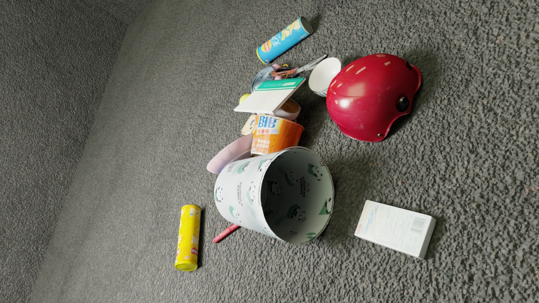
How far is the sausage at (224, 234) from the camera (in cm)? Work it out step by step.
Endpoints: (212, 242), (237, 224)
True span ≈ 9.3 cm
Span in pixels = √((237 − 212)² + (242 − 224)²) = 31 px
Focal length ≈ 390 px
Depth = focal length × true span ÷ span in pixels = 390 × 9.3 ÷ 31 = 117.0 cm
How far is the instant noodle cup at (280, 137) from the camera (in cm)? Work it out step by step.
Endpoints: (253, 133), (302, 133)
True span ≈ 14.2 cm
Span in pixels = 302 − 253 = 49 px
Depth = focal length × true span ÷ span in pixels = 390 × 14.2 ÷ 49 = 113.0 cm
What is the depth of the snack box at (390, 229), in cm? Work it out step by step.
Endpoints: (360, 215), (430, 239)
True span ≈ 15.5 cm
Span in pixels = √((430 − 360)² + (239 − 215)²) = 74 px
Depth = focal length × true span ÷ span in pixels = 390 × 15.5 ÷ 74 = 81.7 cm
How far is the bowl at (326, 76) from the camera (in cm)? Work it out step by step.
Endpoints: (334, 57), (314, 92)
True span ≈ 11.8 cm
Span in pixels = √((334 − 314)² + (92 − 57)²) = 40 px
Depth = focal length × true span ÷ span in pixels = 390 × 11.8 ÷ 40 = 115.0 cm
